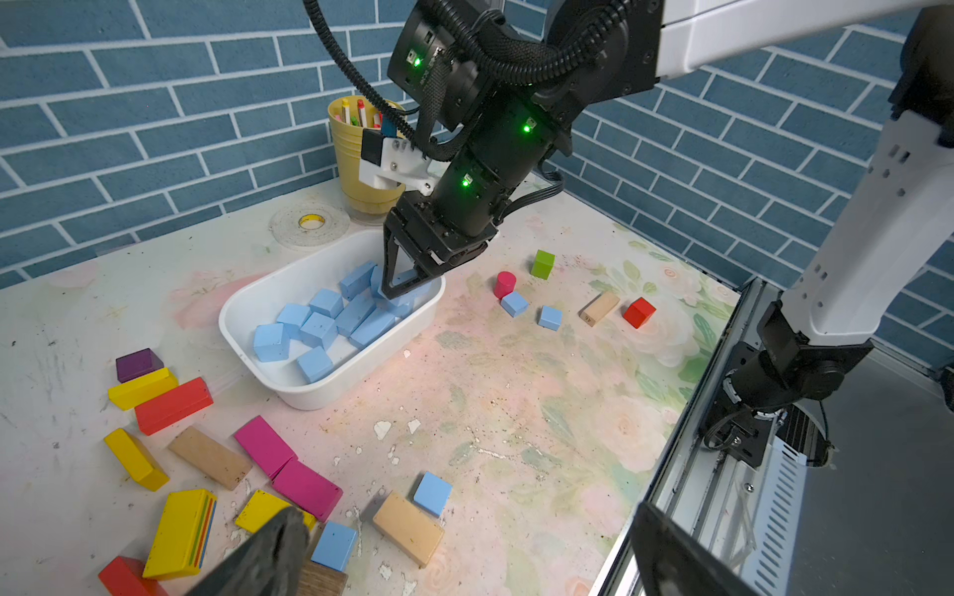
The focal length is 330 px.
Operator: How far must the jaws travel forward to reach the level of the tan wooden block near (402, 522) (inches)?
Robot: approximately 4.9in
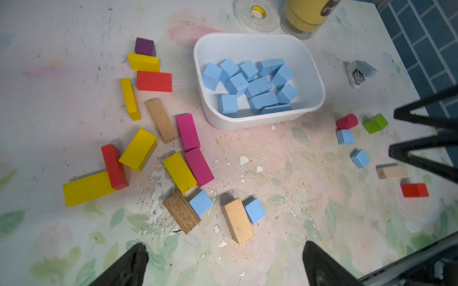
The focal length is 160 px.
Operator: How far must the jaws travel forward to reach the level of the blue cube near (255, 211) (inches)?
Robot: approximately 5.6in
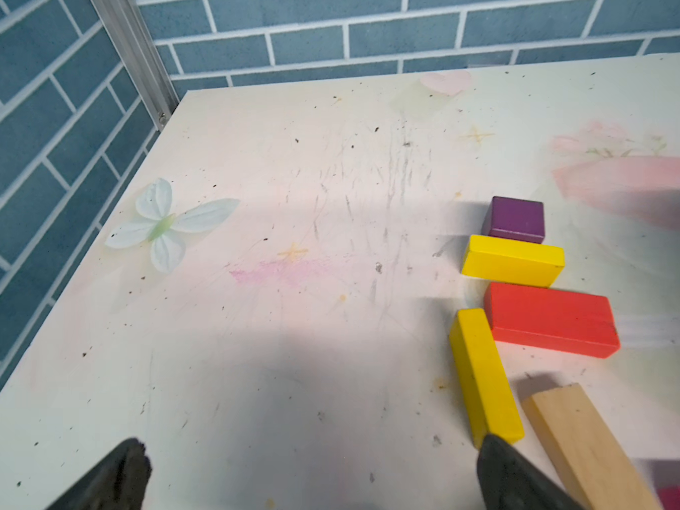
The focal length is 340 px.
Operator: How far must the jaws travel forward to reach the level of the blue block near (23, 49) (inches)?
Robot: approximately 11.7in
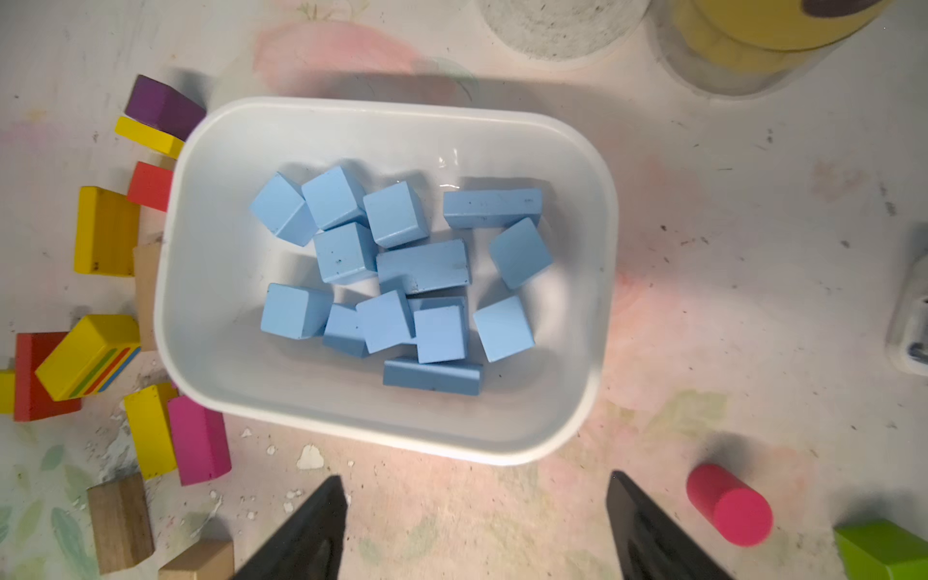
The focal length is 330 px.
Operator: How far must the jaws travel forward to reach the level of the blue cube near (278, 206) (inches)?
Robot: approximately 6.1in
